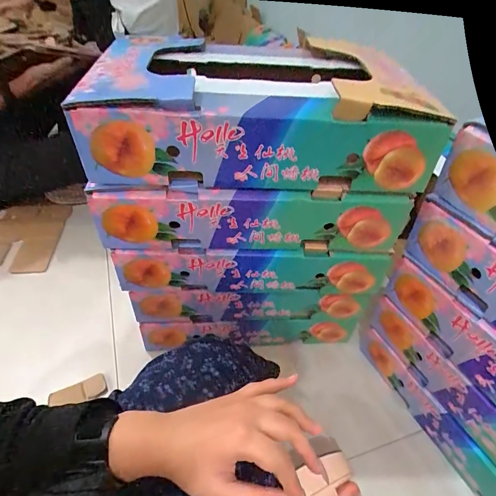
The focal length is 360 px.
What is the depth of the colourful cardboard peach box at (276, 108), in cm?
46.9
